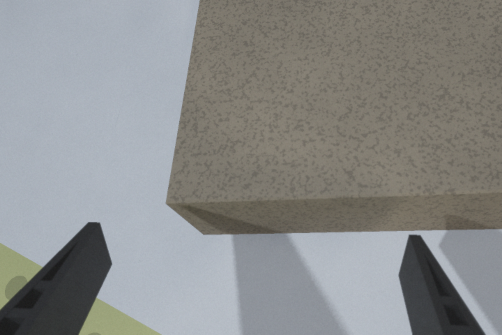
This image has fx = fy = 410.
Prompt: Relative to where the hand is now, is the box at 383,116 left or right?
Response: right

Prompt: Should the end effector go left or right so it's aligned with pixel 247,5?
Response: left

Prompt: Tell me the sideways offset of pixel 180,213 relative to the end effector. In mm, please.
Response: 33 mm left

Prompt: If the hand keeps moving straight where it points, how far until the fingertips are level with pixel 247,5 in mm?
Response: about 106 mm

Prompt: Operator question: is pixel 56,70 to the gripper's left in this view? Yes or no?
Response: yes

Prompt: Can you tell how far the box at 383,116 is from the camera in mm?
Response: about 152 mm

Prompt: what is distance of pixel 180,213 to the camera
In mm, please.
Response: about 162 mm

